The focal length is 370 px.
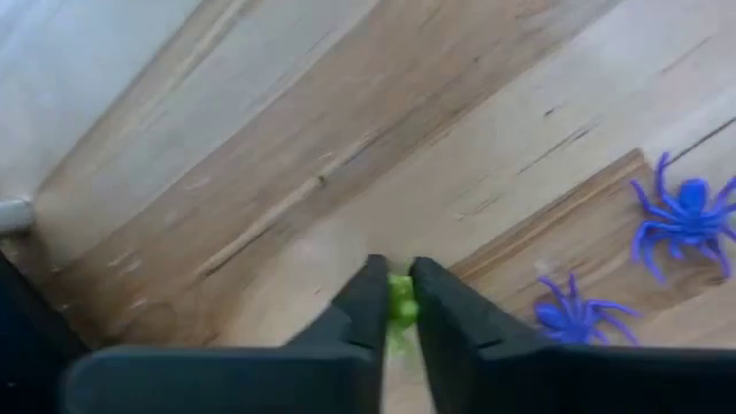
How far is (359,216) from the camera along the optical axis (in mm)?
102

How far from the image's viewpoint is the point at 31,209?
0.399ft

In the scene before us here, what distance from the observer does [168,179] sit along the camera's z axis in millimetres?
110

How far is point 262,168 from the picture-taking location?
103 mm

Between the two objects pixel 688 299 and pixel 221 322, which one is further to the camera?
pixel 221 322

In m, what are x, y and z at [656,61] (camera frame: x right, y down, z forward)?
(0.063, -0.033, 0.081)

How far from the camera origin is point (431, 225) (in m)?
0.099

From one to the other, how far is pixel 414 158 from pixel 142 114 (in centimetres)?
7.9

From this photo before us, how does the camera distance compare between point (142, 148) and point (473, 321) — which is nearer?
point (473, 321)

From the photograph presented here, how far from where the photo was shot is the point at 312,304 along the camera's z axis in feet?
0.366

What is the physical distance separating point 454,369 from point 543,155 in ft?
0.177

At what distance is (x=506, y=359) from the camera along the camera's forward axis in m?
0.055

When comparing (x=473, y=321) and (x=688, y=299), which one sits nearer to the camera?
(x=473, y=321)

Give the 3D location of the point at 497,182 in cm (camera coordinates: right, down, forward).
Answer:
(3.2, -0.7, 9.3)

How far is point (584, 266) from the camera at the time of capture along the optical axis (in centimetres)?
9.5

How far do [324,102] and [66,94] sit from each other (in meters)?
0.079

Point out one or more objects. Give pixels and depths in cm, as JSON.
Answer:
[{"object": "yellow-green spider", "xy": [401, 301], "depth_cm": 9.9}]

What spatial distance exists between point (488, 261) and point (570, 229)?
22 mm
